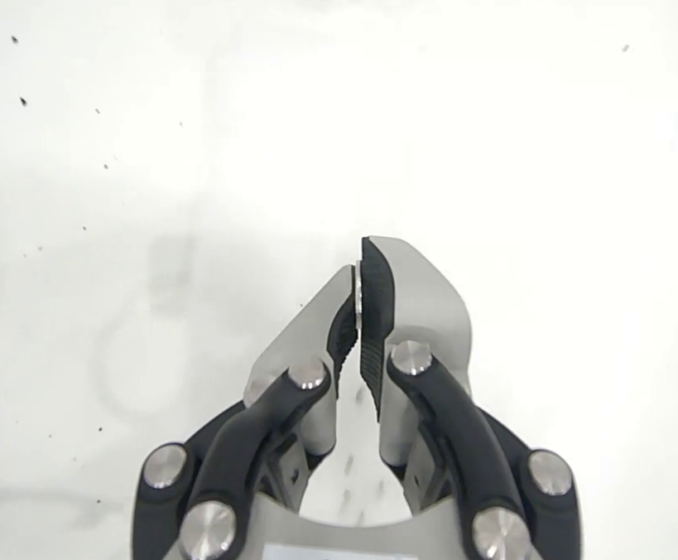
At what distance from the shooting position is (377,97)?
15.5 cm

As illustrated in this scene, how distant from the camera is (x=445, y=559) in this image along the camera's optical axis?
6.4 centimetres

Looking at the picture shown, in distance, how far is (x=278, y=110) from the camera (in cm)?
15.4

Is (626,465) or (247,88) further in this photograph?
(626,465)

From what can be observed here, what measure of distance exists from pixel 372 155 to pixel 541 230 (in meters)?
0.078

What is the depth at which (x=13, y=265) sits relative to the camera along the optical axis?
155mm

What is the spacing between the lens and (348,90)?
6.09 inches

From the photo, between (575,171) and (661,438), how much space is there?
128 mm

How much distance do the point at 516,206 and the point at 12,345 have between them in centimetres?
21.7

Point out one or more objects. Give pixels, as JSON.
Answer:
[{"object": "key", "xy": [348, 302]}]

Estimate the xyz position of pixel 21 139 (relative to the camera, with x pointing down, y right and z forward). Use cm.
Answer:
(-5.7, -12.9, 15.1)

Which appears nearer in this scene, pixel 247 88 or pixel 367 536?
pixel 367 536

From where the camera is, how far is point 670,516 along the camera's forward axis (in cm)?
17.8

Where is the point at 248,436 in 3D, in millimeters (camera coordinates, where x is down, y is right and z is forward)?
(28, -16, 72)

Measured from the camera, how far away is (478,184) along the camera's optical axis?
16.0 centimetres

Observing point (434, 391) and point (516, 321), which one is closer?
point (434, 391)

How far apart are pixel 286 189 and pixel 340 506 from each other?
0.134 metres

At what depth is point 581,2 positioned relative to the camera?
15.6 centimetres
